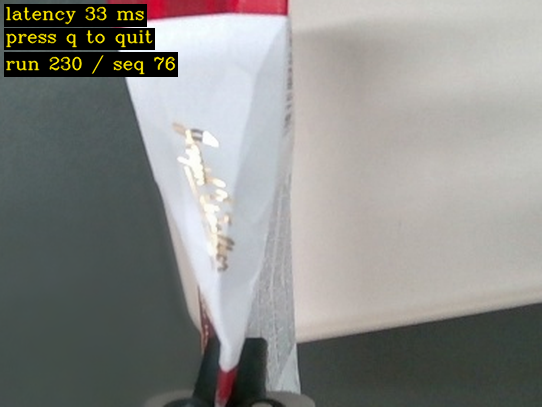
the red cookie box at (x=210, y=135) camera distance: 5 inches
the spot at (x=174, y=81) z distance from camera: 5 inches
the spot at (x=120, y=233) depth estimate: 13 inches
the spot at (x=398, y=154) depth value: 13 inches
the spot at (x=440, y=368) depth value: 14 inches
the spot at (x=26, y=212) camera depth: 13 inches
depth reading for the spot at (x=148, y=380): 14 inches
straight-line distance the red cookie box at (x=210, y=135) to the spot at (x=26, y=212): 10 inches
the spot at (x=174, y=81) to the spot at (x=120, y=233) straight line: 9 inches
